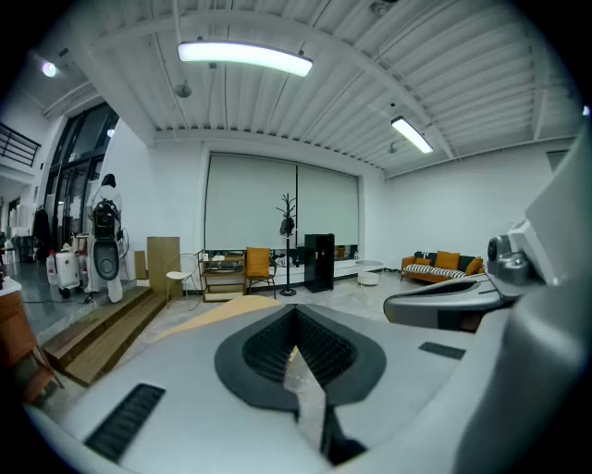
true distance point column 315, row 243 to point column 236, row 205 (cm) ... 159
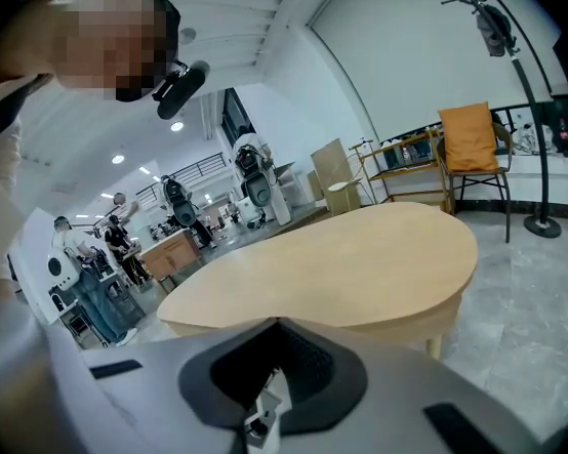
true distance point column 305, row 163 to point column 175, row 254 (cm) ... 229
